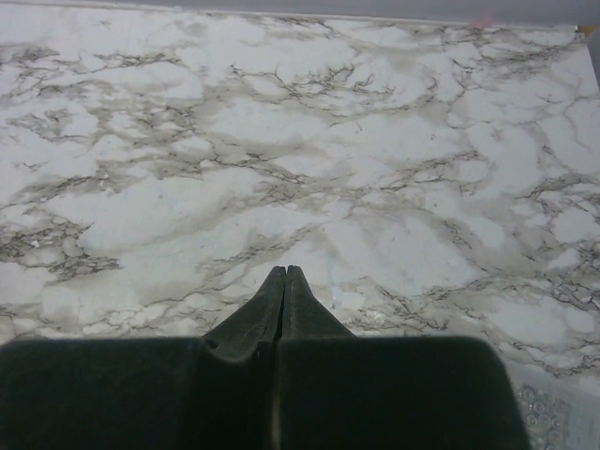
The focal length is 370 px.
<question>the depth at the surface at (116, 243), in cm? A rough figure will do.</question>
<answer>37</answer>
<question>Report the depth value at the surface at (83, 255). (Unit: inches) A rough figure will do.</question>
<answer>14</answer>
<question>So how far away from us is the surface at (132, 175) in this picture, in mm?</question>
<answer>393</answer>
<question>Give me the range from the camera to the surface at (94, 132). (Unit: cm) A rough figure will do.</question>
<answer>41</answer>
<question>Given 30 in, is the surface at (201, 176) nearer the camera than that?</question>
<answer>Yes</answer>
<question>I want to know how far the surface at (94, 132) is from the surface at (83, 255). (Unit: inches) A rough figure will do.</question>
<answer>6</answer>
